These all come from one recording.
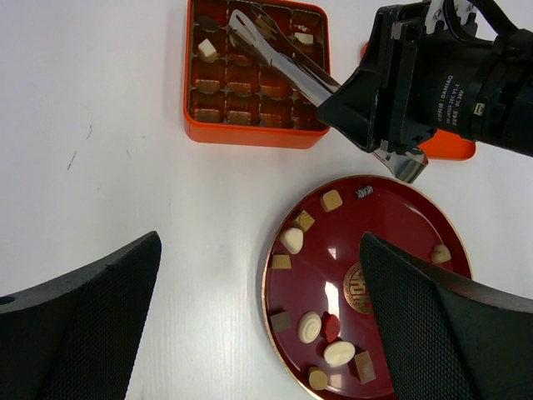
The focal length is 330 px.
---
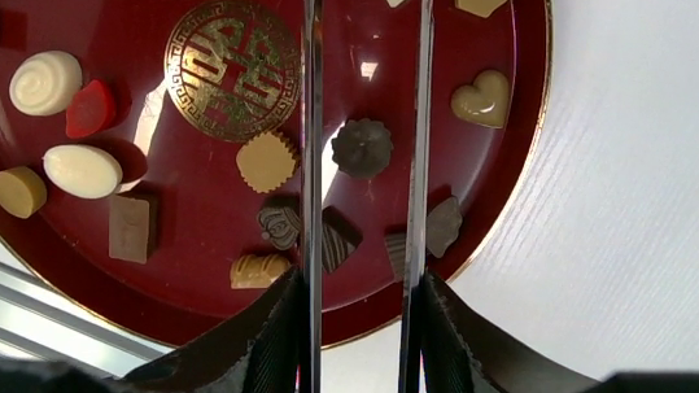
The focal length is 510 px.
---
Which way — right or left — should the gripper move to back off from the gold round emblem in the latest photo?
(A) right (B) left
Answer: A
